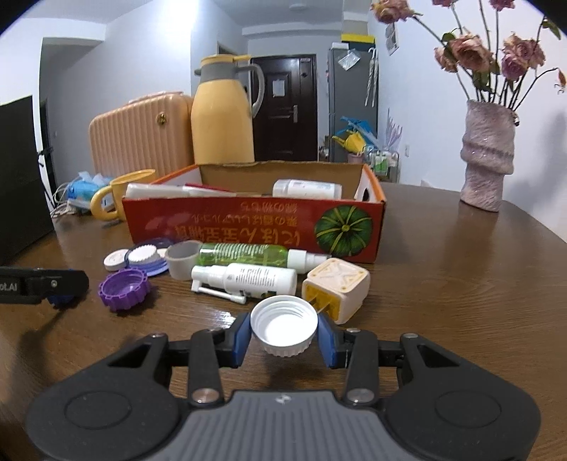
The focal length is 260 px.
Who's farther from the camera here, the spot at pixel (186, 68) or the white screw cap near (284, 330)?
A) the spot at pixel (186, 68)
B) the white screw cap near (284, 330)
A
Depth of the red cardboard box near (255, 227) from the viewer?
A) 7.3 inches
B) 11.0 inches
B
How far would I have to move to get from the white screw cap near (284, 330) to the red cardboard box near (255, 227) in a straight line?
A) 3.3 inches
B) 6.4 inches
B
